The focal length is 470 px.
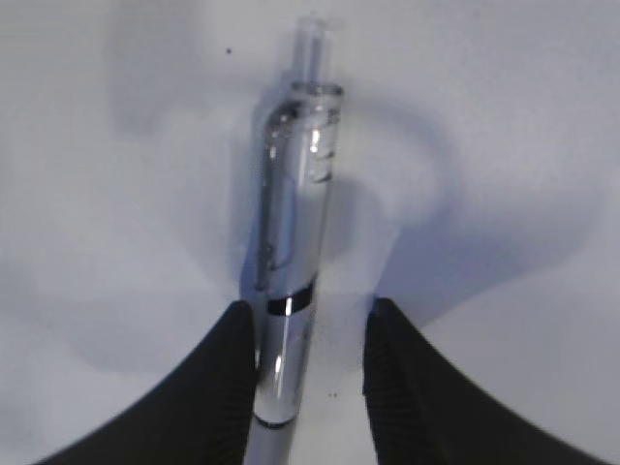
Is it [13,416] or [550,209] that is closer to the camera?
[550,209]

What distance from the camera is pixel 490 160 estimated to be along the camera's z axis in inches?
4.09

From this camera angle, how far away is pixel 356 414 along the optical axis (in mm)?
129

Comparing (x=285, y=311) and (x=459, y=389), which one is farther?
(x=285, y=311)

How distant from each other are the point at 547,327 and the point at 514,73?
62 mm

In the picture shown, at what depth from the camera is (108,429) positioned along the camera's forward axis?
68 millimetres

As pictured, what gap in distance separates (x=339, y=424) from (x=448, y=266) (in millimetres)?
55

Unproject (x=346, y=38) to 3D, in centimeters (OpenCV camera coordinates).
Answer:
(0.7, -3.6, 9.8)

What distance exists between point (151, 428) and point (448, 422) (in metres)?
0.042

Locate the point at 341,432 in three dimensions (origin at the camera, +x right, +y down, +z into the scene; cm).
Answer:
(0.8, 6.0, 13.2)

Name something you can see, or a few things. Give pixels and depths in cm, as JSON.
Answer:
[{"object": "silver pen", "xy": [291, 290], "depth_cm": 10.7}]

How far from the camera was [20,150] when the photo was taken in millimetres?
111

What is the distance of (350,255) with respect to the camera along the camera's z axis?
0.114 metres

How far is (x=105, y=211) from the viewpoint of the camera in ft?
0.376

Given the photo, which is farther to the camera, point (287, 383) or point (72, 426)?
point (72, 426)

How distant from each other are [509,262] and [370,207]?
0.114 feet

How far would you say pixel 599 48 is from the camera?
0.095 metres

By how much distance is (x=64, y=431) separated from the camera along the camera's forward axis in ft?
0.456
